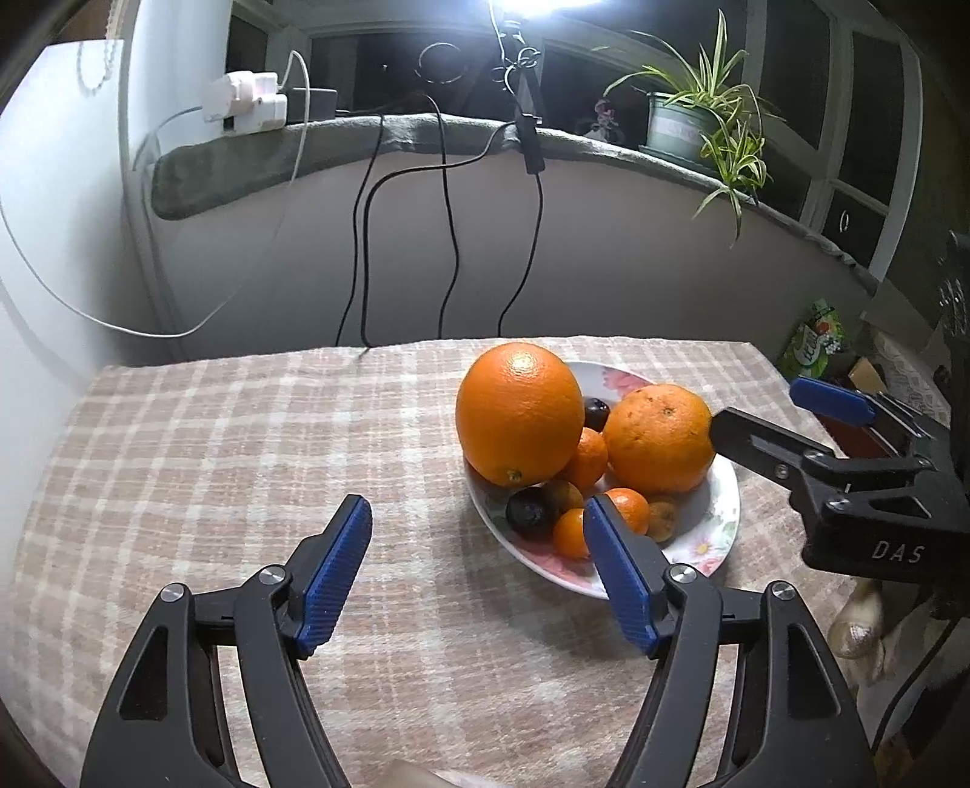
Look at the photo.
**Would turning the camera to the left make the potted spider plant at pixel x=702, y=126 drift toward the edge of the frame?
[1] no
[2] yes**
2

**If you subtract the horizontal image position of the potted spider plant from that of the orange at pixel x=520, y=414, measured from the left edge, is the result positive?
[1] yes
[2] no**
2

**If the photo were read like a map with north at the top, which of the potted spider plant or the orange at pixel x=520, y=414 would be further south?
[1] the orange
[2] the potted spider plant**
1

